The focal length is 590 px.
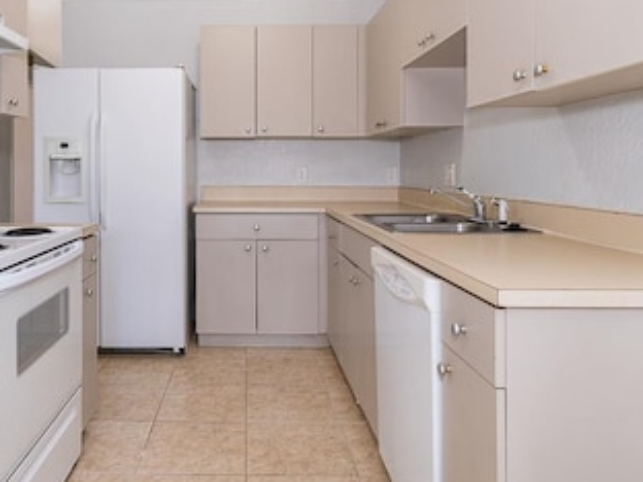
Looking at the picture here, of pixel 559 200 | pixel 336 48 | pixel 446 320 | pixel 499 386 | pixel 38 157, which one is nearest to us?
pixel 499 386

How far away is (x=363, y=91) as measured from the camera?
12.6 ft

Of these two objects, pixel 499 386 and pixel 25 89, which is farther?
pixel 25 89

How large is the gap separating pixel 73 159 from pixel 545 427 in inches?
113

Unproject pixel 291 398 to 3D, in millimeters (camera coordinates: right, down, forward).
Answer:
(-167, 742, 2942)

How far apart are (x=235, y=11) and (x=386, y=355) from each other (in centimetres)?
298

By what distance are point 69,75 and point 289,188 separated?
171 centimetres

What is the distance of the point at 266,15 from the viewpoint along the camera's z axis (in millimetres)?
4072

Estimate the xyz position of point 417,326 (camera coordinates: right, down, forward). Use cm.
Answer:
(24, 22, 165)

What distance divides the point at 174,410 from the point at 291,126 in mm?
1968

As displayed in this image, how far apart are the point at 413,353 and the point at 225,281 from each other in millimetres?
2095

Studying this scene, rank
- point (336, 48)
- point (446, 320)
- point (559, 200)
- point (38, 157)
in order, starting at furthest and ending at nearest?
point (336, 48) > point (38, 157) > point (559, 200) > point (446, 320)

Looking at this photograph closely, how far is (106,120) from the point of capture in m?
3.23

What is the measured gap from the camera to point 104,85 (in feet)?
10.5

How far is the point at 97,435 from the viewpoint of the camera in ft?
7.94

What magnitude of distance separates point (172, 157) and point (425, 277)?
84.1 inches

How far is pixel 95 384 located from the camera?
2.49m

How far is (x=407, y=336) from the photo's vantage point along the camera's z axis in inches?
68.9

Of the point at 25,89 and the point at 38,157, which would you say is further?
the point at 38,157

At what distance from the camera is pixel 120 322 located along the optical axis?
3.36 m

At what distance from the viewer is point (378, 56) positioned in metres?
3.41

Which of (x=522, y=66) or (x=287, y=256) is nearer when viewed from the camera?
(x=522, y=66)

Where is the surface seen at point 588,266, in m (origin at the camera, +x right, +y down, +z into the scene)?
(0.60, 0.05, 1.48)
